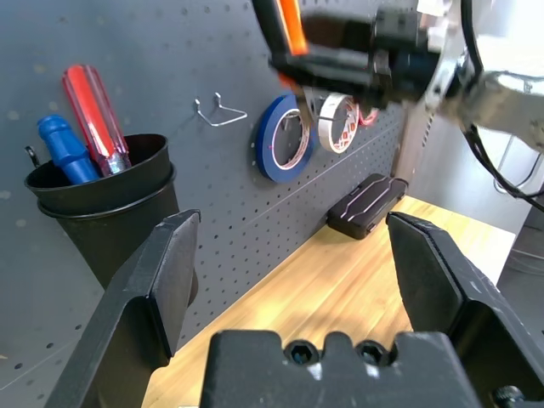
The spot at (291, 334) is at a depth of 17.8 inches.
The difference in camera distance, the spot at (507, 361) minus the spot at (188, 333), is -14.7 inches.
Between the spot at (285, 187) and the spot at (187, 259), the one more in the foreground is the spot at (187, 259).
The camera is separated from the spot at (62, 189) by 6.8 inches.
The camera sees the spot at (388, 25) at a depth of 9.8 inches.
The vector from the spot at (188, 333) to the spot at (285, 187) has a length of 9.6 inches.
